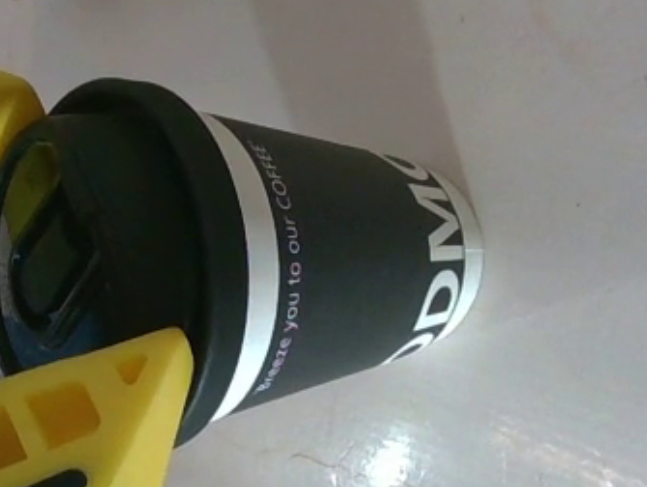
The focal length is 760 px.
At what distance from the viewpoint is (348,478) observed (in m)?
0.28

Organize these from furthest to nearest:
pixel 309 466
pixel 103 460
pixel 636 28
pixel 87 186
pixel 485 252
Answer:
pixel 309 466, pixel 485 252, pixel 636 28, pixel 87 186, pixel 103 460

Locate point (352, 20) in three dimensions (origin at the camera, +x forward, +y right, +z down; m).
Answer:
(0.274, 0.010, -0.079)

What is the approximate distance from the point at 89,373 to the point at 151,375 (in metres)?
0.01

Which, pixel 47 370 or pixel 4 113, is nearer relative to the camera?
pixel 47 370

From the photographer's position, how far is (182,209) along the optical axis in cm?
15.1

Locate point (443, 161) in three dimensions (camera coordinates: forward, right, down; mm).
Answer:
(245, 38, -26)

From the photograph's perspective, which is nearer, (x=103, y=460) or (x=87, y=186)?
(x=103, y=460)

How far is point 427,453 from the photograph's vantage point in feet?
0.83

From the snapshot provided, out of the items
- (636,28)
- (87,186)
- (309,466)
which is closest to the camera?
(87,186)

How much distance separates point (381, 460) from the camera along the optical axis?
26.7 cm

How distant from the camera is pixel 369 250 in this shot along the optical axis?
18.6 centimetres

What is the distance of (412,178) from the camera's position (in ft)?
0.72

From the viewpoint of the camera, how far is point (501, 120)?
230mm

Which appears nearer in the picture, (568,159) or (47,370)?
(47,370)

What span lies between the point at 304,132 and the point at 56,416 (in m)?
0.19

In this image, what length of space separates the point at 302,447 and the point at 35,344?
154 millimetres

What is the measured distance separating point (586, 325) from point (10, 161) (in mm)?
155

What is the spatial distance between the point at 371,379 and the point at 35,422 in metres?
0.17

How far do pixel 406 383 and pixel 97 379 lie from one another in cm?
15.0

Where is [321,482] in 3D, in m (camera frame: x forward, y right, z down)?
(0.289, -0.001, 0.092)

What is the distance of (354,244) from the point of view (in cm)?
18.2

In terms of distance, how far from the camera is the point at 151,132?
16.0cm
